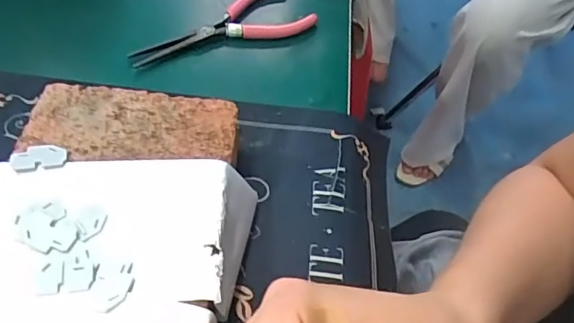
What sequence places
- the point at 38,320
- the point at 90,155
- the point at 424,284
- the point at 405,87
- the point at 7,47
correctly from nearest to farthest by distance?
the point at 38,320, the point at 90,155, the point at 424,284, the point at 7,47, the point at 405,87

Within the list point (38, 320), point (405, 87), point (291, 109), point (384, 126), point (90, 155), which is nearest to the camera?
point (38, 320)

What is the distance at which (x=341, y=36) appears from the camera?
0.406 m

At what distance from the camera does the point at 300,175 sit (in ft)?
1.015

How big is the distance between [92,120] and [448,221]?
0.466 metres

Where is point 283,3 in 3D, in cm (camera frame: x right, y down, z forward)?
(-0.3, -13.2, 42.1)

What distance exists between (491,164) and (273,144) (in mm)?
1133

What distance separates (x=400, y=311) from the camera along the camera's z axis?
0.182 m

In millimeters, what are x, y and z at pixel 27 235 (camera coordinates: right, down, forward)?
(-116, 33, 215)

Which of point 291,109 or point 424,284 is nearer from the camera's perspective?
point 291,109

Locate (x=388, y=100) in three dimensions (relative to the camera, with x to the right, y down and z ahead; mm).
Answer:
(399, -238, 1998)

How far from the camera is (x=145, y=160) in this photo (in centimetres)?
24.7

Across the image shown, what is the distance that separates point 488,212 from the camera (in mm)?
316

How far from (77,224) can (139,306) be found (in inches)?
1.96

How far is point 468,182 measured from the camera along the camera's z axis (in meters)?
1.292

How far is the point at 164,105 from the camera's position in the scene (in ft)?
0.890

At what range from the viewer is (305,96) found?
1.157 feet

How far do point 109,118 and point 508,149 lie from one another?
1.255 m

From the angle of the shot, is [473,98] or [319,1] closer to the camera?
[319,1]

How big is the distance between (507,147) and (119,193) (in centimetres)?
126.8

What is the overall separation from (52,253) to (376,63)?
1.046 m

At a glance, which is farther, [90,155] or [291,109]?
[291,109]

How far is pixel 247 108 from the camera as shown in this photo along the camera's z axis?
0.338 meters
